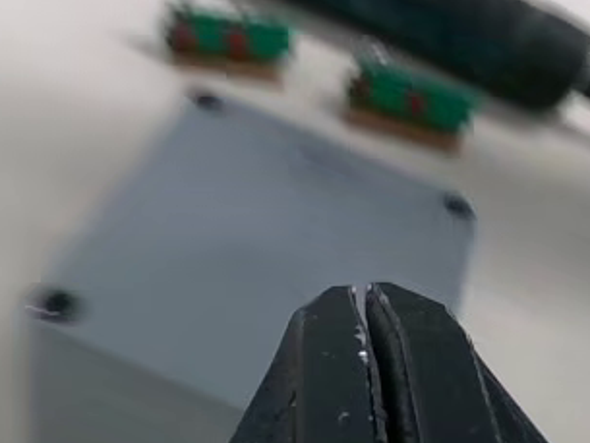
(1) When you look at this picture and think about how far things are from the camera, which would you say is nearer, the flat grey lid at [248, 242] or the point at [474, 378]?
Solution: point at [474, 378]
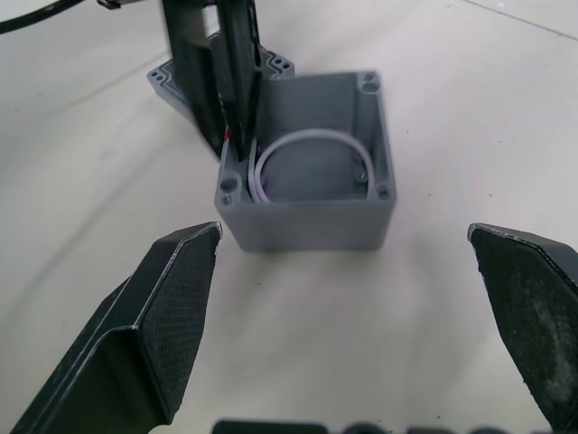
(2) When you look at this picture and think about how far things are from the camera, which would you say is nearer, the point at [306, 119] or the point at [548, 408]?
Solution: point at [548, 408]
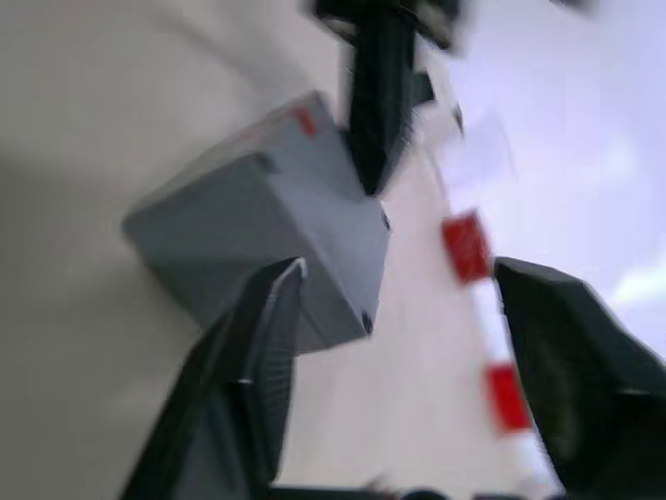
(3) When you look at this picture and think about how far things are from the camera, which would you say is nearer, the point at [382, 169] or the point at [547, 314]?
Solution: point at [547, 314]
